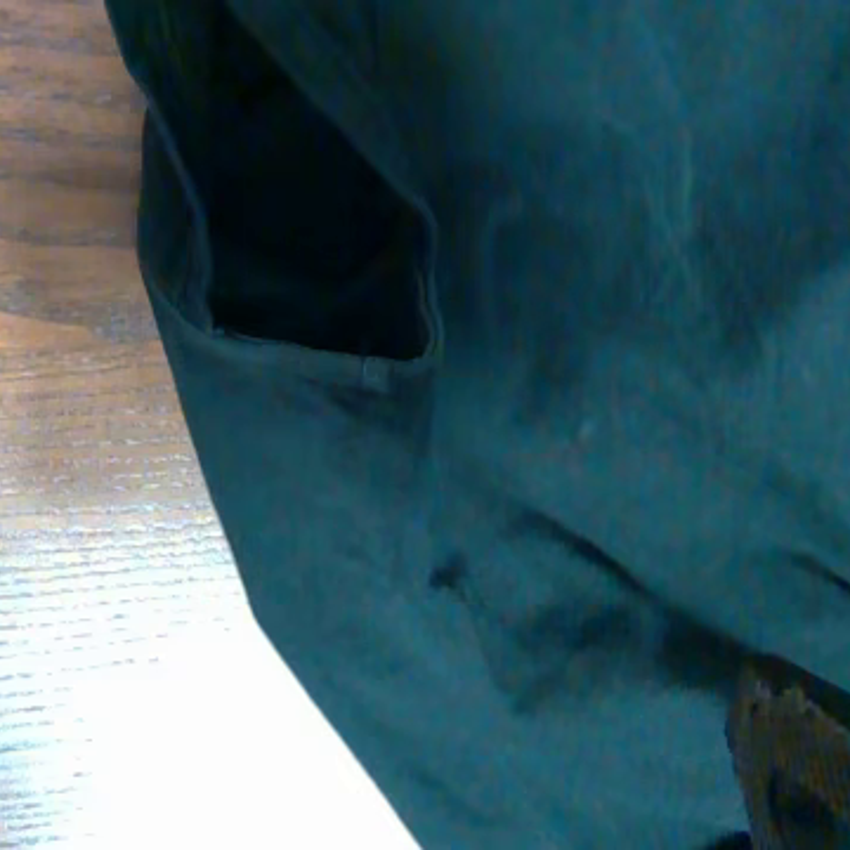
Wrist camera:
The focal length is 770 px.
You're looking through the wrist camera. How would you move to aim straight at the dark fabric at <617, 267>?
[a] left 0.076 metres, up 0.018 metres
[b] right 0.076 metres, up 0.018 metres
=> [b]
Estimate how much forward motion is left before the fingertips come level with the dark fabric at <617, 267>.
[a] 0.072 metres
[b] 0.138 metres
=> [b]
